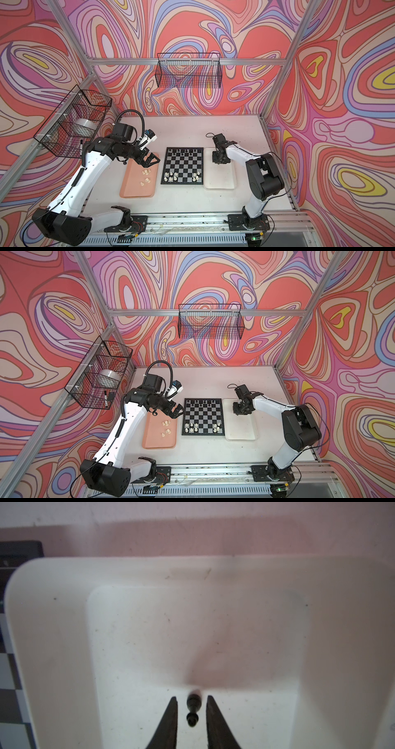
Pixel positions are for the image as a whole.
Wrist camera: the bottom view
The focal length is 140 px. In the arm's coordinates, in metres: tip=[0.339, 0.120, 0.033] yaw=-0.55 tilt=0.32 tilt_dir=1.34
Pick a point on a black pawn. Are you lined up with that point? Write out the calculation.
Black pawn: at (193, 707)
Where the gripper would land: (190, 687)
Error right in the picture ≈ 0.002 m
Error up in the picture ≈ -0.008 m
Picture right, in the arm's axes = (cos(yaw), sin(yaw)) = (cos(-0.55), sin(-0.55)) = (0.853, -0.523)
Picture up, in the arm's axes = (-sin(yaw), cos(yaw)) = (0.523, 0.853)
Move = error right * picture right + error up * picture up = 0.002 * (0.853, -0.523) + (-0.008) * (0.523, 0.853) = (-0.002, -0.008) m
New position = tip + move = (0.339, 0.120) + (-0.002, -0.008) = (0.337, 0.112) m
Distance to move = sqrt((-0.002)^2 + (-0.008)^2) = 0.008 m
Lined up (within 0.02 m)? 0.008 < 0.02, so yes
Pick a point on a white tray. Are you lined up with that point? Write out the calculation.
White tray: at (53, 630)
Where the gripper would land: (190, 687)
Error right in the picture ≈ -0.088 m
Error up in the picture ≈ 0.047 m
Picture right, in the arm's axes = (cos(yaw), sin(yaw)) = (cos(-0.55), sin(-0.55)) = (0.853, -0.523)
Picture up, in the arm's axes = (-sin(yaw), cos(yaw)) = (0.523, 0.853)
Move = error right * picture right + error up * picture up = -0.088 * (0.853, -0.523) + 0.047 * (0.523, 0.853) = (-0.050, 0.086) m
New position = tip + move = (0.339, 0.120) + (-0.050, 0.086) = (0.289, 0.206) m
Distance to move = sqrt((-0.050)^2 + 0.086^2) = 0.099 m
Lined up (within 0.02 m)? 0.099 >= 0.02, so no
